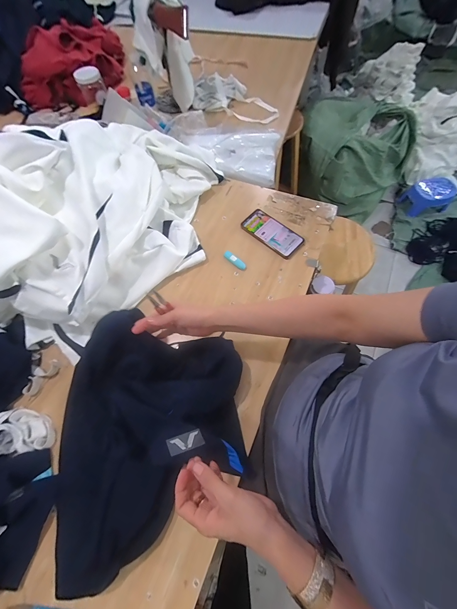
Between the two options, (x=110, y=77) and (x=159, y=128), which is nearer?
(x=159, y=128)

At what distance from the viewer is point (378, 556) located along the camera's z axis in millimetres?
176

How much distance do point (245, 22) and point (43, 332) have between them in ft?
5.74

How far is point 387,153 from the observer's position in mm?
1342

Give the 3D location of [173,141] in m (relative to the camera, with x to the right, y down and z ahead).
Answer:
(-0.149, -0.437, 0.655)

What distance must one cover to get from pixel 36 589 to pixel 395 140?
2.01 metres

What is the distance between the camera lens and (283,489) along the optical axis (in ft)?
1.21

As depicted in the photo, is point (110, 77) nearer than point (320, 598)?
No

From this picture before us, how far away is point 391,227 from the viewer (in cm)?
151.2

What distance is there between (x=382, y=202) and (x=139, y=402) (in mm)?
1839

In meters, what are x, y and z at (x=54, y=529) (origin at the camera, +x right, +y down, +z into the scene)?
(-0.300, 0.387, 0.420)

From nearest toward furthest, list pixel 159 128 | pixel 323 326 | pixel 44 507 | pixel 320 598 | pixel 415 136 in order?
pixel 320 598 < pixel 323 326 < pixel 44 507 < pixel 159 128 < pixel 415 136

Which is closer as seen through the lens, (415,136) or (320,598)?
(320,598)

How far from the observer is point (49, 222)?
451 mm

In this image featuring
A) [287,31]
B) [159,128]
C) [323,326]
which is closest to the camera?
[323,326]

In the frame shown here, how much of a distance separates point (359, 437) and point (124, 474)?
1.306 ft

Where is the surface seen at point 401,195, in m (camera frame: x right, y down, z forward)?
(1.095, -0.691, 1.540)

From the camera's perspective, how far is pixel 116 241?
535 mm

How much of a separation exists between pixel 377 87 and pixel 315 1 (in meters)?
0.59

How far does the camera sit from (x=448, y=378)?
19.0 cm

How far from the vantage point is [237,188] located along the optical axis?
72.5cm

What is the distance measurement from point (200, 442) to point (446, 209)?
192.1cm

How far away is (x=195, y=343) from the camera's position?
50.0 centimetres
